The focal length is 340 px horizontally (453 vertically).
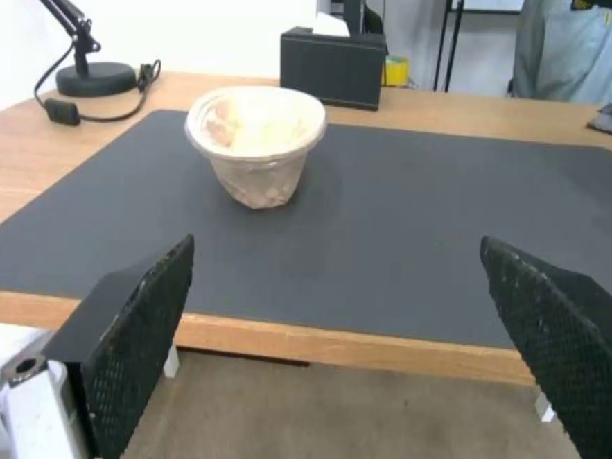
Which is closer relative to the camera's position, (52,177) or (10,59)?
(52,177)

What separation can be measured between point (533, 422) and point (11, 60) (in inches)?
67.51

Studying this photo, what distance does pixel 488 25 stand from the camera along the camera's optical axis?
7.842 ft

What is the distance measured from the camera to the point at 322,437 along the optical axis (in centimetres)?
103.3

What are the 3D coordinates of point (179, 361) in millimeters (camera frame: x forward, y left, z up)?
(1206, 460, -359)

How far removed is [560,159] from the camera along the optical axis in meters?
0.496

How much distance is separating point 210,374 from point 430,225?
40.21 inches

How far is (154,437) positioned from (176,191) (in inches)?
33.78

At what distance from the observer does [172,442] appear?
0.995m

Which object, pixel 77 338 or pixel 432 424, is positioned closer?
pixel 77 338

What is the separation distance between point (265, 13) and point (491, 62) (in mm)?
2311

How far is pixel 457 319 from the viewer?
0.253 metres

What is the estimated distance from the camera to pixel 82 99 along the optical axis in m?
0.628

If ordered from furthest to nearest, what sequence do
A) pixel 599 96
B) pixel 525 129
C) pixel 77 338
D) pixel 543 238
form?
pixel 599 96 > pixel 525 129 > pixel 543 238 > pixel 77 338

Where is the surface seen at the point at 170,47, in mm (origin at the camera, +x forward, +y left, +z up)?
(819, 333, 335)

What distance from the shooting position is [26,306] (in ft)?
0.824

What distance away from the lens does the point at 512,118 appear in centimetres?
65.5

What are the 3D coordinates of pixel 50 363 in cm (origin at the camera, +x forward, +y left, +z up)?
(6.6, 5.2, -2.0)

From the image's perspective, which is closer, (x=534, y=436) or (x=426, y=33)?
(x=534, y=436)

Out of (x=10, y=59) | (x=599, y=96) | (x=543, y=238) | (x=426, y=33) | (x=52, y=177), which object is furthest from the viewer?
(x=426, y=33)

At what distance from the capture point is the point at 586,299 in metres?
0.080

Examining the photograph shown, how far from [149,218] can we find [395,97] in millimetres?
580

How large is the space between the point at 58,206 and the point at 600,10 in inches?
51.19
